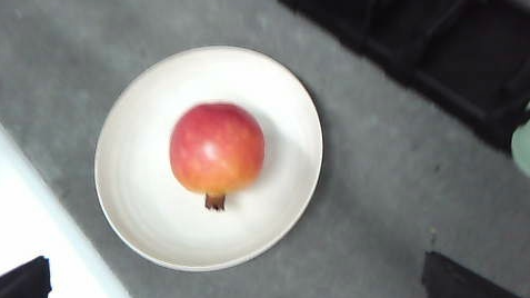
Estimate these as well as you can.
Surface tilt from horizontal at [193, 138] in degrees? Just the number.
20
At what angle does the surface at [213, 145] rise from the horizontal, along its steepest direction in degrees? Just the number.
17
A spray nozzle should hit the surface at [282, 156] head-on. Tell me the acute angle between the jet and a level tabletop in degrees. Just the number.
79
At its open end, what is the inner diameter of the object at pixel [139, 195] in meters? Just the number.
0.19
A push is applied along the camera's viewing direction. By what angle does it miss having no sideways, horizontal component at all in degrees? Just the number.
23
